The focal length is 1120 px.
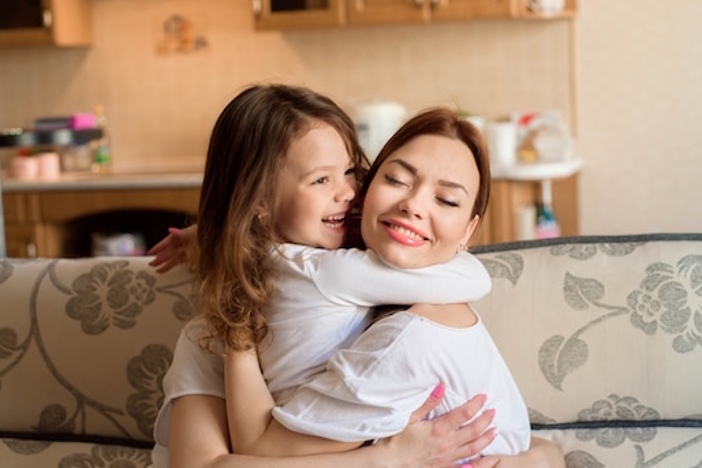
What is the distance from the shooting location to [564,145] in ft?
14.5

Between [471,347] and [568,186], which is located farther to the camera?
[568,186]

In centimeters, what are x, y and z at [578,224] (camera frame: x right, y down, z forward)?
(93, -4, 458)

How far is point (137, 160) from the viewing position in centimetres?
510

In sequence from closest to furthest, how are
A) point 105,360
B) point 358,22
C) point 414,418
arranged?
point 414,418
point 105,360
point 358,22

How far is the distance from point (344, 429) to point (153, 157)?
3.83 m

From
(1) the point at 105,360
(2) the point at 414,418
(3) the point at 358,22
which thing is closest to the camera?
(2) the point at 414,418

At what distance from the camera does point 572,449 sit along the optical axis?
168 centimetres

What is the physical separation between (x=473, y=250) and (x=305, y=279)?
43cm

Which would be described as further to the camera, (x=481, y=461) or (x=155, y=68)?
(x=155, y=68)

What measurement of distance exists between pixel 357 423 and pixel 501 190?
2782 mm

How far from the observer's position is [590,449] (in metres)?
1.67

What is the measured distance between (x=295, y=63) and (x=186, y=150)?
64 centimetres

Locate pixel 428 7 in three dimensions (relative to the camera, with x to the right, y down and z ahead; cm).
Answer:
(30, -88, 434)

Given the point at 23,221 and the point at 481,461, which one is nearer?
the point at 481,461

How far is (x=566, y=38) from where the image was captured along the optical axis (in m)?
4.51

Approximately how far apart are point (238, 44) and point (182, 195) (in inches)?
35.5

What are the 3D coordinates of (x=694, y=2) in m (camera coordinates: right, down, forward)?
(1.34, -0.91, 4.36)

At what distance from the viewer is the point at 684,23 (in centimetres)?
438

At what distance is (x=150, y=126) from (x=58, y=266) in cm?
312

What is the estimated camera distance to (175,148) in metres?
5.03

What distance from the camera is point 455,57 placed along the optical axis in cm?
464

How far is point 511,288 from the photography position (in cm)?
176
